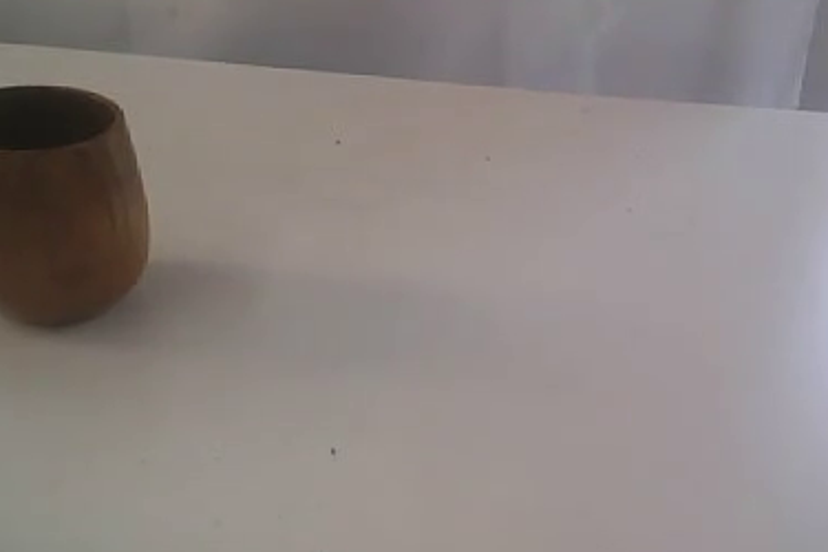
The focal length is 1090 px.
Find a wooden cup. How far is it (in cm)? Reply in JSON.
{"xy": [40, 179], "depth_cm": 39.7}
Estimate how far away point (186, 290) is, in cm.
47.5
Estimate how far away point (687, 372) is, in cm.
45.2
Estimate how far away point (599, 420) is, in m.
0.419
